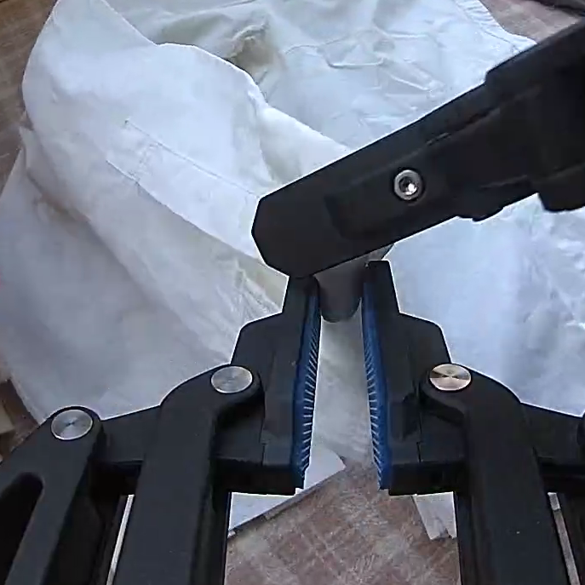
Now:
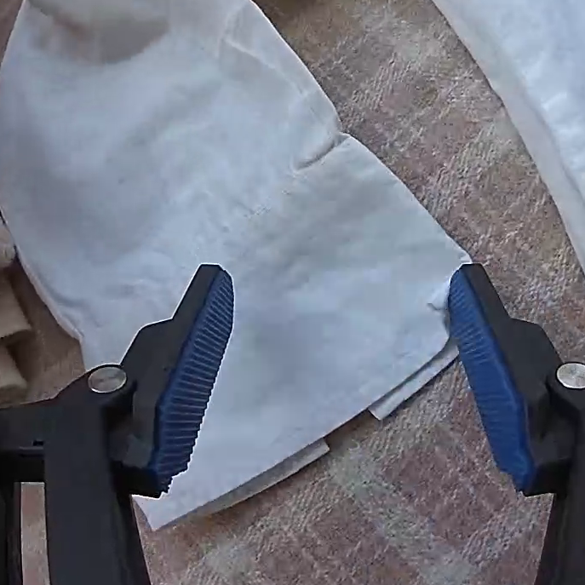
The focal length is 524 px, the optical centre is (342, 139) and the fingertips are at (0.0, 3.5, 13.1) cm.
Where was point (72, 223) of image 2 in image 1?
[56, 361]
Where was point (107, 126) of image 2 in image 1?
[91, 298]
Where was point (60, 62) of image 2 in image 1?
[48, 231]
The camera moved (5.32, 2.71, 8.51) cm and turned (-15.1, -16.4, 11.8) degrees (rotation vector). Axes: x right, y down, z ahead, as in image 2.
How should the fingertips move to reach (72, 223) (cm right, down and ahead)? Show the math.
Match in image 1: (56, 361)
Lens distortion: large, but it mostly cancels out here
With the camera's turn undone = (56, 361) rotated by (15.1, 16.4, -11.8) degrees = (271, 229)
Parallax in x = 271 - 72 = 199 px
Pixels from centre = 271 - 342 = -71 px
Depth = (focal length × move right - pixels from centre × move ahead) / parallax = (524 × 5.32 - (-71) × 8.51) / 199 = (2787.68 - (-604.21)) / 199 = 3391.89 / 199 = 17.0 cm
Right of the camera ≈ -9.7 cm
Down from the camera ≈ 3.0 cm
Offset = (right, down, depth) - fingertips = (-9.7, 3.0, 17.0) - (0.0, 3.5, 13.1) = (-9.7, -0.5, 3.9) cm
Between the fingers? no
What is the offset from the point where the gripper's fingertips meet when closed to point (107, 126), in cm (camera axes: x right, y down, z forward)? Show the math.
Match in image 1: (91, 298)
Lens distortion: large, but it mostly cancels out here
With the camera's turn undone = (91, 298) rotated by (15.1, 16.4, -11.8) degrees = (283, 176)
Parallax in x = 283 - 107 = 176 px
Pixels from centre = 283 - 342 = -59 px
Depth = (focal length × move right - pixels from centre × move ahead) / parallax = (524 × 5.32 - (-59) × 8.51) / 176 = (2787.68 - (-502.09)) / 176 = 3289.77 / 176 = 18.7 cm
Right of the camera ≈ -9.0 cm
Down from the camera ≈ -0.5 cm
Offset = (right, down, depth) - fingertips = (-9.0, -0.5, 18.7) - (0.0, 3.5, 13.1) = (-9.0, -4.0, 5.6) cm
Between the fingers? no
